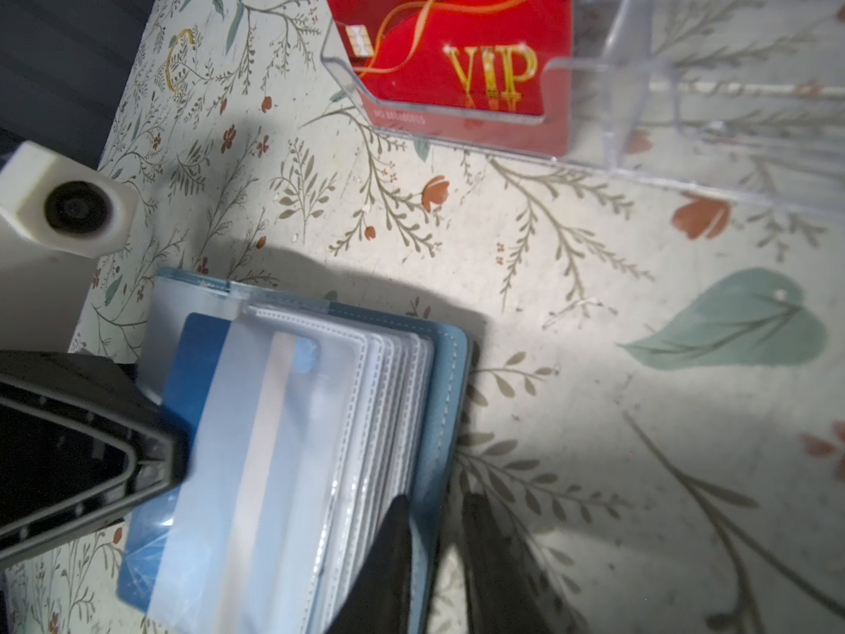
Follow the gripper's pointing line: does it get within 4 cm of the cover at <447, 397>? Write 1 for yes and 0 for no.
1
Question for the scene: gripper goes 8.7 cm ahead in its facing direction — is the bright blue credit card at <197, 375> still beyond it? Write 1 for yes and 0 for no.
0
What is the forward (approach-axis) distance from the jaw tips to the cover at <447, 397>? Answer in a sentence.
Ignoring sideways offset, the cover at <447, 397> is ahead of the fingertips along the tool axis by 1.5 cm.
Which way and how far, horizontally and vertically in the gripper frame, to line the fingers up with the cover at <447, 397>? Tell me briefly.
The gripper should go 0.3 cm right and 2.4 cm up.
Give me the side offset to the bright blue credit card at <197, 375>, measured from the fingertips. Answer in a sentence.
The lateral shift required before the jaws line up with the bright blue credit card at <197, 375> is 7.8 cm left.
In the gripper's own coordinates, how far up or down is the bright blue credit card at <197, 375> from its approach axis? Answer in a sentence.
The gripper-frame vertical offset from the gripper line to the bright blue credit card at <197, 375> comes out to 1.7 cm up.
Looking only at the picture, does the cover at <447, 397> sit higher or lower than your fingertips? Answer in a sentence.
In the picture, the cover at <447, 397> appears higher than the fingertips.
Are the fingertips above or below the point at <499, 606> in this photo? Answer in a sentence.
In the photo, the fingertips are above the point at <499, 606>.
